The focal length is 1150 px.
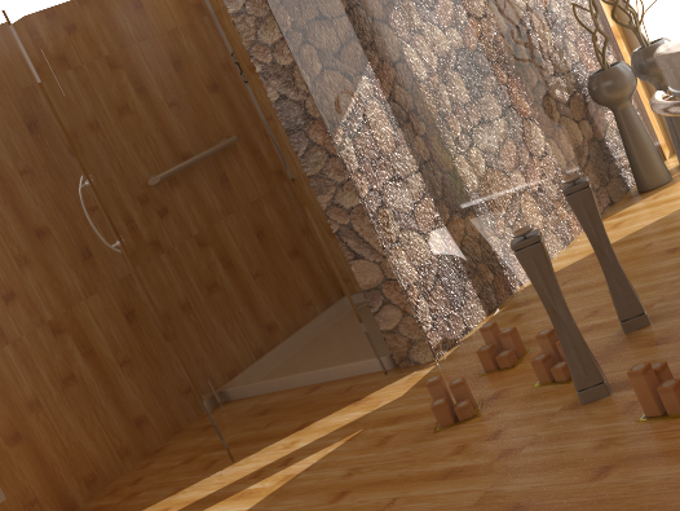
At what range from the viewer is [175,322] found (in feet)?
14.2

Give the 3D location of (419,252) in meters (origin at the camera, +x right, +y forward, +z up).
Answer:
(0.27, 3.93, 0.01)

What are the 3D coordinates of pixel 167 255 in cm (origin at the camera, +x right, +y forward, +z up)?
(-72, 475, 0)

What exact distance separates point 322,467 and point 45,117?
193 centimetres

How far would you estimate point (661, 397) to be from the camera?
8.76 feet

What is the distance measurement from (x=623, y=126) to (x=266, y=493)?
2.37m

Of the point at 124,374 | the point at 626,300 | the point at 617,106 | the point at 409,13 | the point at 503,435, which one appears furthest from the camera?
the point at 617,106

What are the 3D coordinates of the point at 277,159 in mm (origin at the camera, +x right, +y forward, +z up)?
(-292, 5318, 443)

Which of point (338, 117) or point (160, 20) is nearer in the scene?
point (338, 117)

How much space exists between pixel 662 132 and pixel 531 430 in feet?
9.02

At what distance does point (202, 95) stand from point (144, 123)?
0.38 meters

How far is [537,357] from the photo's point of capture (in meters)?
3.26

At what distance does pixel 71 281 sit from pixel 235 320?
0.82 metres

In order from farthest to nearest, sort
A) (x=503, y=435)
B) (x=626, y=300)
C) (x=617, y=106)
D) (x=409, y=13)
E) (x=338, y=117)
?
(x=617, y=106)
(x=409, y=13)
(x=338, y=117)
(x=626, y=300)
(x=503, y=435)

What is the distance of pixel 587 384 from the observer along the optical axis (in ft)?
9.70

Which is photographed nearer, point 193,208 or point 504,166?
point 504,166

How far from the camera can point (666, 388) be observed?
2651 millimetres

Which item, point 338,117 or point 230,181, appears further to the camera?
point 230,181

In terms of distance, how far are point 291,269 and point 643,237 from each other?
166cm

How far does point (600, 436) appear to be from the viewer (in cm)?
274

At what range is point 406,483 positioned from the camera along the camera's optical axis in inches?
118

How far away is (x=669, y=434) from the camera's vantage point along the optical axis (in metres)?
2.59

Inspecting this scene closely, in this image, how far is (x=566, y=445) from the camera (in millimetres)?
2777
